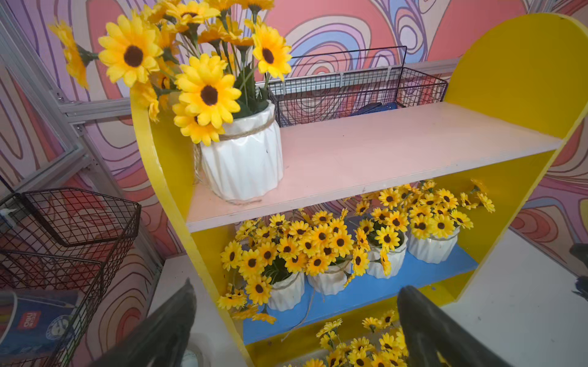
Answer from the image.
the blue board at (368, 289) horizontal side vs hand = right
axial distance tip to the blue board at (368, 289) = 21 cm
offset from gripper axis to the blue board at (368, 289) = right 14 cm, then down 27 cm
